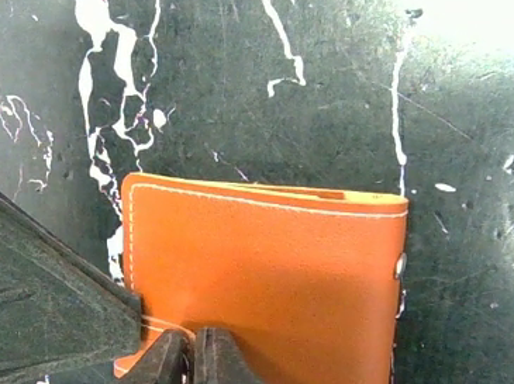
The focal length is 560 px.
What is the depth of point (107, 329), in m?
0.148
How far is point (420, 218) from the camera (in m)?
0.136
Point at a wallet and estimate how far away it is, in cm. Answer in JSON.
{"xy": [290, 267], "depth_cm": 13.5}
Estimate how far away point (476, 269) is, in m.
0.134
